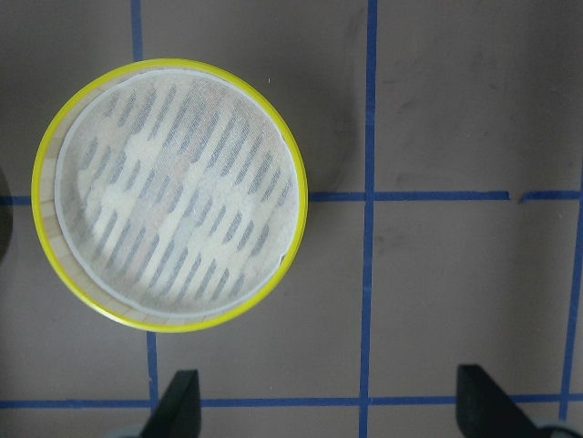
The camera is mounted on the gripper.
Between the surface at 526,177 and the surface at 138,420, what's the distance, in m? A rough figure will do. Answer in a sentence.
The distance is about 0.52 meters.
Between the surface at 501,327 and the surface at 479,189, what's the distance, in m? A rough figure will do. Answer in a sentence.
The distance is about 0.16 meters.
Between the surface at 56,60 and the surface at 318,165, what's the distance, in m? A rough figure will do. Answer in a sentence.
The distance is about 0.29 meters.
